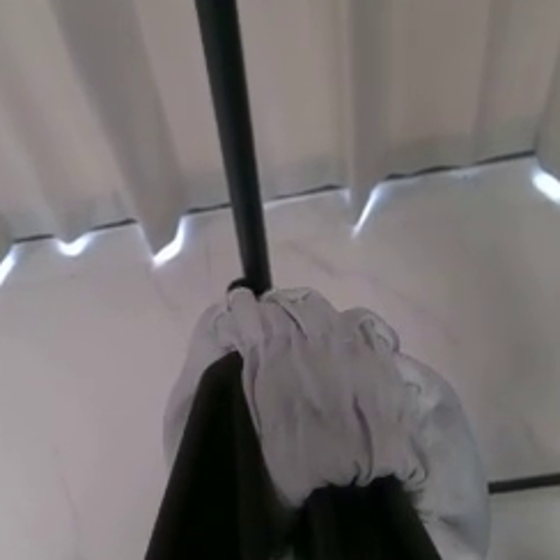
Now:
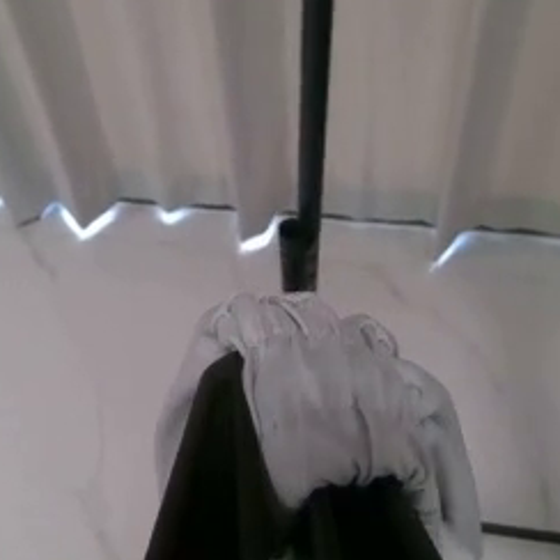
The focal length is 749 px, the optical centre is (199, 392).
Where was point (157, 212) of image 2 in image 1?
[56, 245]
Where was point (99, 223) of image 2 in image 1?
[1, 272]
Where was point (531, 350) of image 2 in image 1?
[475, 290]
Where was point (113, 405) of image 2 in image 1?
[71, 464]
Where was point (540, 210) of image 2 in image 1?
[445, 144]
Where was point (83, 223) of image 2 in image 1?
out of view
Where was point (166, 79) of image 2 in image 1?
[28, 108]
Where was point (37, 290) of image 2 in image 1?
out of view
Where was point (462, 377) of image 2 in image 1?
[416, 337]
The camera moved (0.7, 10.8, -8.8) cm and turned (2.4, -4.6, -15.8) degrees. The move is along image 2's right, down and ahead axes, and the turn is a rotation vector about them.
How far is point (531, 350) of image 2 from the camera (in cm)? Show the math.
Match in image 1: (475, 290)
Lens distortion: small
Without the rotation = (475, 290) rotated by (-2.4, 4.6, 15.8) degrees = (558, 408)
Parallax in y = 408 - 350 = 58 px
Pixels from centre = 408 - 392 = 16 px
Depth = (focal length · move down - pixels from centre · move ahead) / parallax = (749 · 10.8 - 16 · (-8.8)) / 58 = (8089.2 - (-140.8)) / 58 = 8230 / 58 = 141.9 cm
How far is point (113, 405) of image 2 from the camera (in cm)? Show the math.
Match in image 1: (71, 464)
Lens distortion: small
Without the rotation = (71, 464) rotated by (-2.4, 4.6, 15.8) degrees = (112, 465)
Parallax in y = 465 - 405 = 60 px
Pixels from centre = 465 - 392 = 73 px
Depth = (focal length · move down - pixels from centre · move ahead) / parallax = (749 · 10.8 - 73 · (-8.8)) / 60 = (8089.2 - (-642.4)) / 60 = 8731.6 / 60 = 145.5 cm
